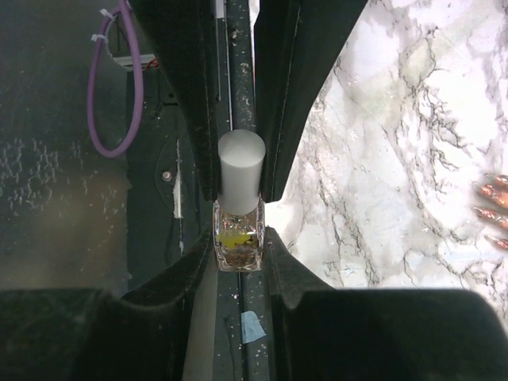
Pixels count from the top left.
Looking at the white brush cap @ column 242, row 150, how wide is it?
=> 0.5 in
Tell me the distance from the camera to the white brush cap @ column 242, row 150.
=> 3.8 in
